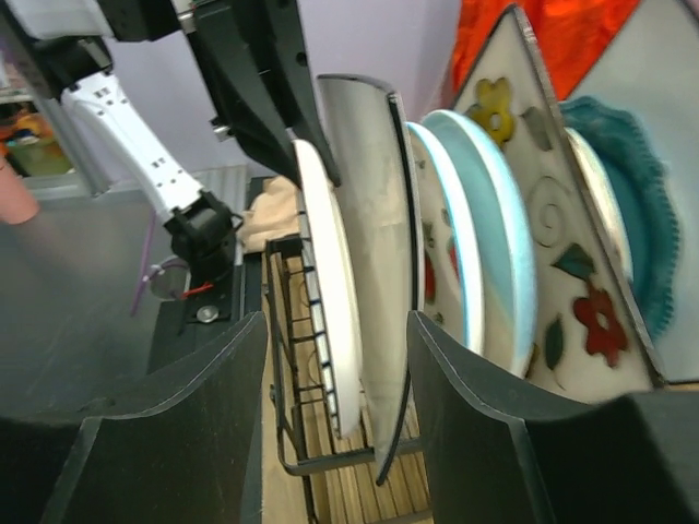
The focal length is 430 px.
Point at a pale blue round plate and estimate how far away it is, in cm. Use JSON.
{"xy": [498, 212], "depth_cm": 21.1}
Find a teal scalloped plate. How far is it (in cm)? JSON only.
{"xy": [613, 131], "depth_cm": 25.7}
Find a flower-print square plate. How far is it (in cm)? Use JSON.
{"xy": [593, 348], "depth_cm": 20.2}
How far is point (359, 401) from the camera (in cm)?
22.5
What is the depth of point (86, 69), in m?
0.519
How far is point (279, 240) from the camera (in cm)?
39.6
